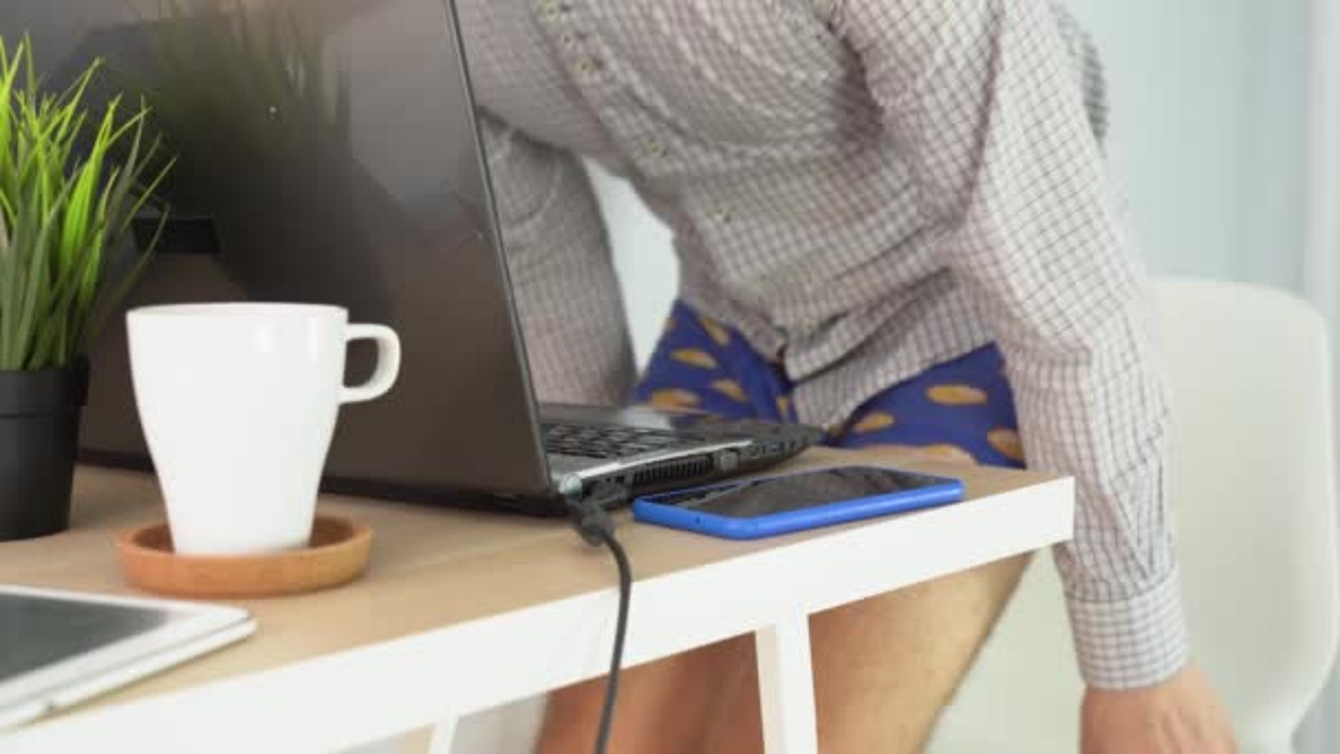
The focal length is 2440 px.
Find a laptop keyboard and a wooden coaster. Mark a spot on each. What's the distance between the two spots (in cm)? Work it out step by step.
Laptop keyboard: at (609, 439), depth ≈ 122.1 cm
Wooden coaster: at (247, 572), depth ≈ 95.2 cm
Difference in the image plane ≈ 14.2 cm
Depth difference = 122.1 - 95.2 = 26.9 cm
Distance = √(difference in the image plane² + depth difference²) = √(14.2² + 26.9²) = 30.4 cm
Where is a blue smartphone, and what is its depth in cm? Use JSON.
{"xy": [796, 501], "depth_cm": 108.4}
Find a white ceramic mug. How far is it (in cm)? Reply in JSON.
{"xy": [245, 415], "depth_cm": 94.4}
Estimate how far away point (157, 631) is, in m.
0.889
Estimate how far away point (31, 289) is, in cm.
105.6
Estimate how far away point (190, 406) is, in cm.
94.6
